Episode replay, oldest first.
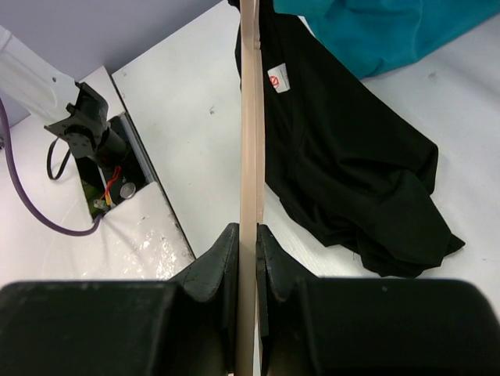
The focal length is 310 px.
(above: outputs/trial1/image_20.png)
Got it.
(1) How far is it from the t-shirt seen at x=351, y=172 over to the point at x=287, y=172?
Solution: I get 0.079m.
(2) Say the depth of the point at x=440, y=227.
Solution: Around 0.318m.
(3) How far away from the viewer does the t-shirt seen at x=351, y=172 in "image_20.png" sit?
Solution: 0.357m from the camera.
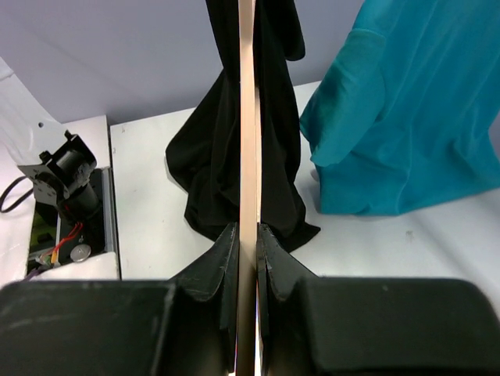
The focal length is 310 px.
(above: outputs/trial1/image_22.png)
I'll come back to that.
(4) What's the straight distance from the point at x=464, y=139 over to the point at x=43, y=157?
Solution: Around 0.689m, point to point.
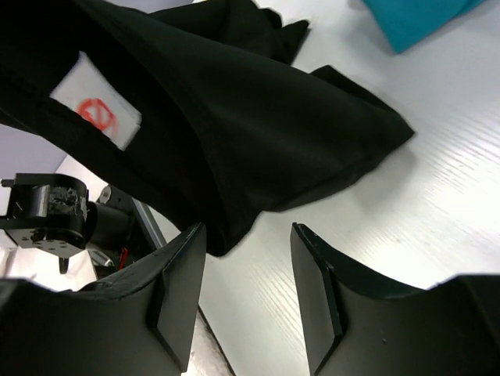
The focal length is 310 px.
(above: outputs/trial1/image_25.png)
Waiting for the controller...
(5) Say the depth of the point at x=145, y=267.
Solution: I'd estimate 0.092m.
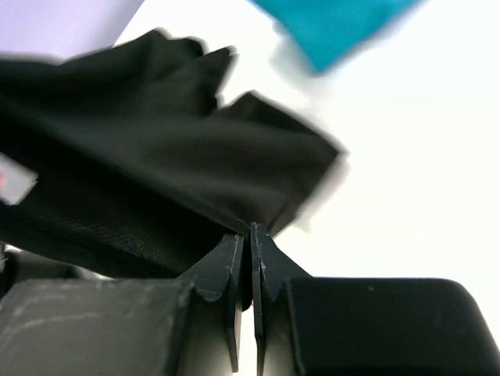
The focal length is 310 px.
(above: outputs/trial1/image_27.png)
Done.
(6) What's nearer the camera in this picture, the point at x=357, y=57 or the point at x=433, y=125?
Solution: It's the point at x=433, y=125.
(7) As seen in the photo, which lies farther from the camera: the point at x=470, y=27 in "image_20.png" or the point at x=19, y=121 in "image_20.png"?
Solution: The point at x=19, y=121 in "image_20.png" lies farther out.
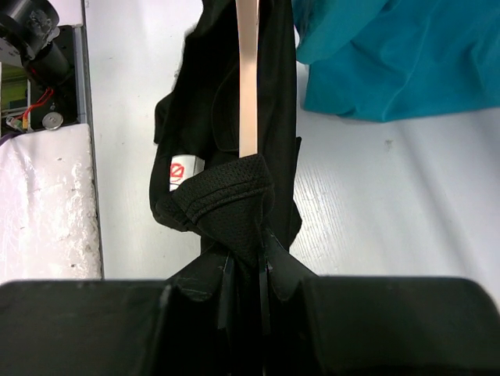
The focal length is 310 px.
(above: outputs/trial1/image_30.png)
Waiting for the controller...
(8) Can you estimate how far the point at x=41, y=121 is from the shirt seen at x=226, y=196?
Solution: Somewhere around 0.476m.
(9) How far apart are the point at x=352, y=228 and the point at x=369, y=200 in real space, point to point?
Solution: Best guess: 0.053m.
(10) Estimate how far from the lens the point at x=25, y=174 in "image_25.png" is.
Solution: 0.336m, roughly.
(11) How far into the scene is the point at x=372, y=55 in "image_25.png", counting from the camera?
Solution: I'd say 0.312m.
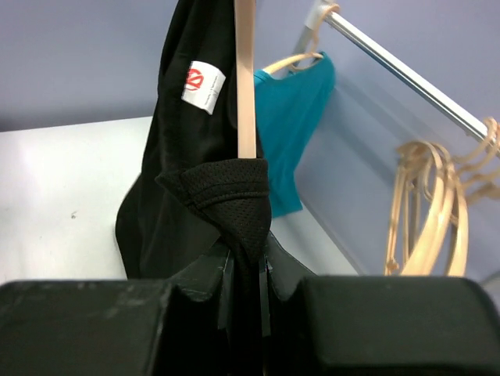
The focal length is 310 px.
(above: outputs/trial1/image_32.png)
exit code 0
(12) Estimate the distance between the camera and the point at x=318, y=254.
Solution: About 0.789m.
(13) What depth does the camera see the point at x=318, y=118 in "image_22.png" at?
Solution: Roughly 0.355m.
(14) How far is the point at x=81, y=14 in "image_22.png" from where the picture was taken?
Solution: Depth: 0.573m.
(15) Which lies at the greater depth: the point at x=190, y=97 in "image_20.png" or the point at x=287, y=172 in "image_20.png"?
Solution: I think the point at x=190, y=97 in "image_20.png".
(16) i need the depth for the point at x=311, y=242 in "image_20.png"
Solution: It's about 0.400m away.
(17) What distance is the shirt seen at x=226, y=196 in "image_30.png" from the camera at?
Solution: Maybe 0.108m.
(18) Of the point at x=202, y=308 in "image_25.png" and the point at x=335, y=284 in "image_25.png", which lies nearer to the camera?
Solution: the point at x=335, y=284 in "image_25.png"
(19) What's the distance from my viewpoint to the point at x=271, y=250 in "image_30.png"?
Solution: It's 0.106m away.
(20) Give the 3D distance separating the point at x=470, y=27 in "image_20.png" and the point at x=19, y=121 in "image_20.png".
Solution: Estimated: 0.932m.
